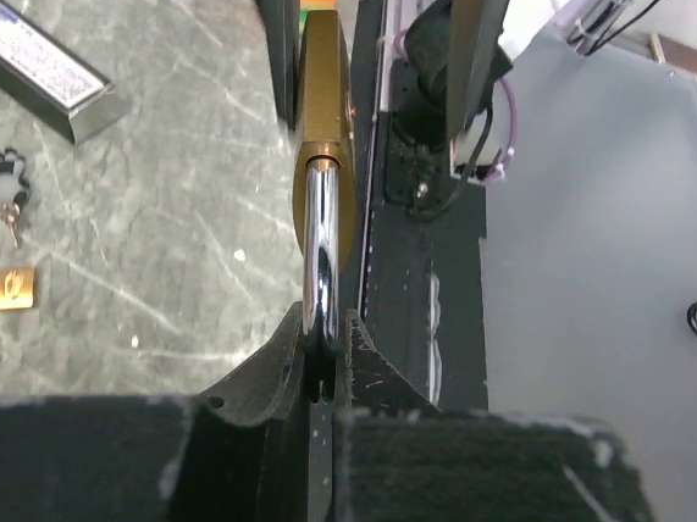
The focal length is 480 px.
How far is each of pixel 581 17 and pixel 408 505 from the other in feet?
2.635

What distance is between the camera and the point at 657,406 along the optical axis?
458 mm

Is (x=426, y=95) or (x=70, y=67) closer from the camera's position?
(x=70, y=67)

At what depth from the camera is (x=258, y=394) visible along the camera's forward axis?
0.080 meters

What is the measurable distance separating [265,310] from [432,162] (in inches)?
9.31

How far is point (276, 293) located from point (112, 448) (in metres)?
0.371

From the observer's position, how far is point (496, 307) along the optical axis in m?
0.452

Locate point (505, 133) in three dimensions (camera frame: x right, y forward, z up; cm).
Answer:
(18.6, 56.3, 15.1)

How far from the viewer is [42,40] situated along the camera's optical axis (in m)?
0.392

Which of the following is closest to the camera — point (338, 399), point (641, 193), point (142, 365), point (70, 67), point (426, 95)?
point (338, 399)

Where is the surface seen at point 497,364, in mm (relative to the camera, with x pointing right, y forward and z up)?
(133, 427, -92)

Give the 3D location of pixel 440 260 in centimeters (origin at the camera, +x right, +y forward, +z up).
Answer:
(8.7, 45.6, 0.1)

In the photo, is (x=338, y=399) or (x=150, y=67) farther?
(x=150, y=67)

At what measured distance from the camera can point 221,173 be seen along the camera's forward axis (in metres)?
0.434

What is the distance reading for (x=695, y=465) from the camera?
0.442 m

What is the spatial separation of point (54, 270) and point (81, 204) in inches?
2.35

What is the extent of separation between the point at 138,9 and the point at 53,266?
0.295 metres

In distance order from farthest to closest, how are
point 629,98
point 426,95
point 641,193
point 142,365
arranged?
point 629,98 → point 641,193 → point 426,95 → point 142,365

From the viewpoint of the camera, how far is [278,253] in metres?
0.417

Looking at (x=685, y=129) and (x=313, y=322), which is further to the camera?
(x=685, y=129)

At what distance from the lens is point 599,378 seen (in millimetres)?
452

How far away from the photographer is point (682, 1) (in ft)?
2.468

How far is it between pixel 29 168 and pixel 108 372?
0.603 ft
